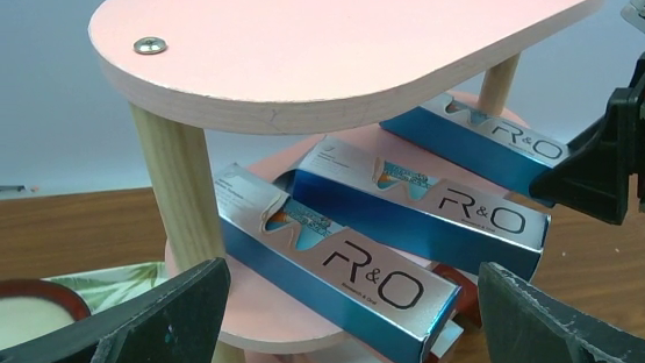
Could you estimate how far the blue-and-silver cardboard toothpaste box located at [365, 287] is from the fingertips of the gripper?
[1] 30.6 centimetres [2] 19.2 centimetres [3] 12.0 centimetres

[3] 12.0 centimetres

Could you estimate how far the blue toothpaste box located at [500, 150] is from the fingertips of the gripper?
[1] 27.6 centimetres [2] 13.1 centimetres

[1] 27.6 centimetres

